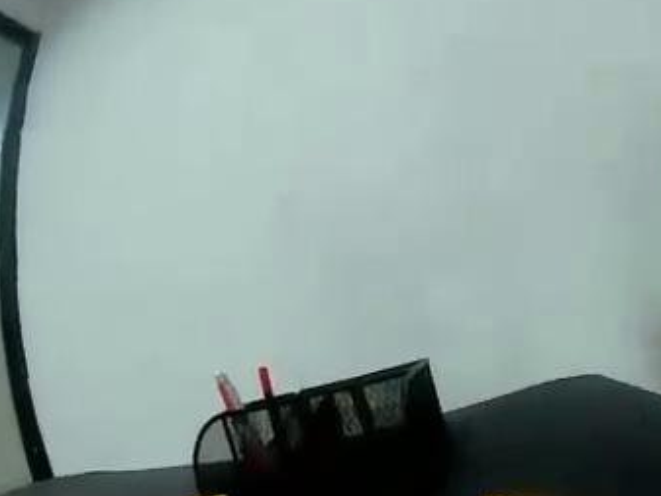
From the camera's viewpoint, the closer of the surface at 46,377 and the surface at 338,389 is the surface at 338,389.
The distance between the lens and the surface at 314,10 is 76.2cm.
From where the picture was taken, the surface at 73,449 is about 77.7cm away.
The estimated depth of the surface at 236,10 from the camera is 82.9cm.
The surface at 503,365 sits 55.0cm from the camera.
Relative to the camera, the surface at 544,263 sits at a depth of 55.4cm.
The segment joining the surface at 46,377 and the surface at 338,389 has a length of 87.6cm.
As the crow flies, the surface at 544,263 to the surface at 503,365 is 16.3cm.
